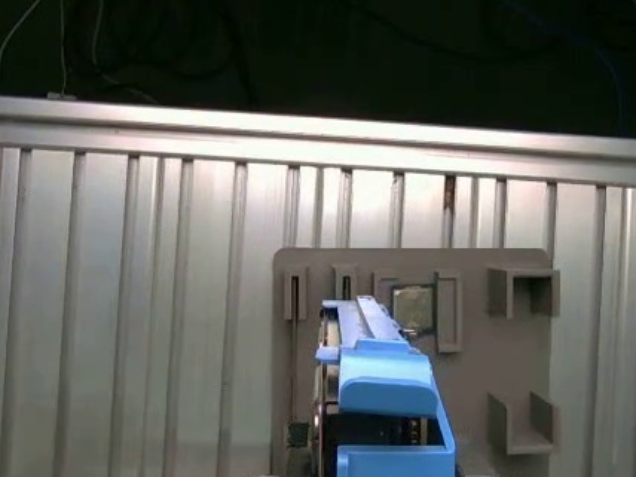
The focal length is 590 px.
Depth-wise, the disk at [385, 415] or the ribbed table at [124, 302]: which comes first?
disk
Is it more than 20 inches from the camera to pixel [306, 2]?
yes
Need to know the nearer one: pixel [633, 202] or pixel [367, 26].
pixel [633, 202]
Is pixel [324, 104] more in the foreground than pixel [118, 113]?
no
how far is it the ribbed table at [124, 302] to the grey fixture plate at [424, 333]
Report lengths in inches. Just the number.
8.8
